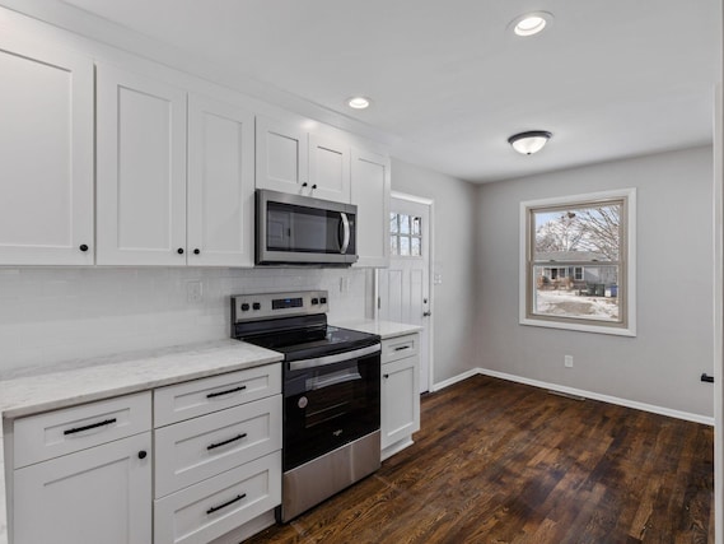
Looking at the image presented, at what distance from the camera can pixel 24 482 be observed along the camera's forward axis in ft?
4.33

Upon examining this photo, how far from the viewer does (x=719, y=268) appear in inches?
51.8

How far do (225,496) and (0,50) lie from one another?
2094 millimetres

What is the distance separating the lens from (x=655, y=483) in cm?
245

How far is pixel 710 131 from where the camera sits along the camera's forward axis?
2963 mm

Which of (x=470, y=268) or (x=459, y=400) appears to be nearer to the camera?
(x=459, y=400)

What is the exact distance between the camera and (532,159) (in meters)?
3.74

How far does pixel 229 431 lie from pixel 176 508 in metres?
0.37

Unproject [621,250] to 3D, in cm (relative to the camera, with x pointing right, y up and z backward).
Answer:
(256, 21, -380)

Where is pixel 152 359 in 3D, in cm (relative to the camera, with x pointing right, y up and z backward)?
(-103, -43, -189)

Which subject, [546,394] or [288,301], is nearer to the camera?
[288,301]

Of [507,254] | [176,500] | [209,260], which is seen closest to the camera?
[176,500]

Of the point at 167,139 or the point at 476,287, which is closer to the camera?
the point at 167,139

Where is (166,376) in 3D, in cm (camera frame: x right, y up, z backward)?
(-84, -45, -164)

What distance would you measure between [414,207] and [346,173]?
141 centimetres

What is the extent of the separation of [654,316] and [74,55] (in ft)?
15.1

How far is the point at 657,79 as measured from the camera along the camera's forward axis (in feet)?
7.08

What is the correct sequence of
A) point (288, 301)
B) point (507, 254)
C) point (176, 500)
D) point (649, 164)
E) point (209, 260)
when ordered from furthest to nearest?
point (507, 254) → point (649, 164) → point (288, 301) → point (209, 260) → point (176, 500)

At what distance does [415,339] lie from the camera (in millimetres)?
2924

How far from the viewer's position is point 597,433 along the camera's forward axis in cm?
316

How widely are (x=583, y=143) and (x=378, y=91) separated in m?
1.99

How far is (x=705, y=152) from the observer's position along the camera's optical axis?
3294mm

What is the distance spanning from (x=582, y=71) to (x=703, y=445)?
2.92 m
